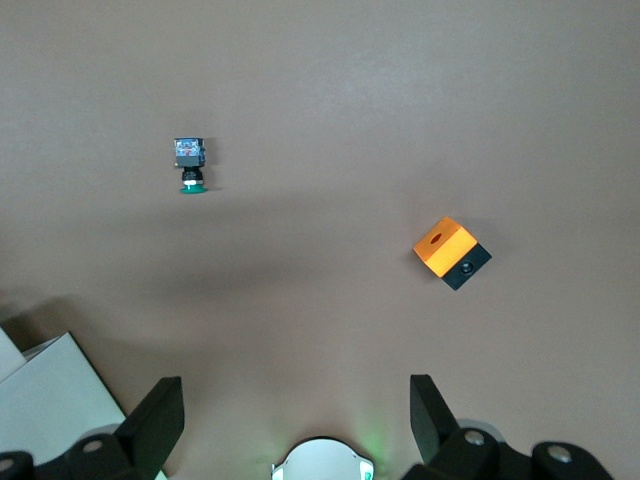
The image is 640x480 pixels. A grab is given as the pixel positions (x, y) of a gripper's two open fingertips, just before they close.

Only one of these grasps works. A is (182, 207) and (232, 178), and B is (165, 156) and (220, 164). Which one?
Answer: B

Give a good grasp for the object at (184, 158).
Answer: [[175, 165], [213, 165]]

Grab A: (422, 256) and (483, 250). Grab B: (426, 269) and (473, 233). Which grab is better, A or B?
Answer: B

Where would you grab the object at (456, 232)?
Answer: [[423, 267], [479, 239]]

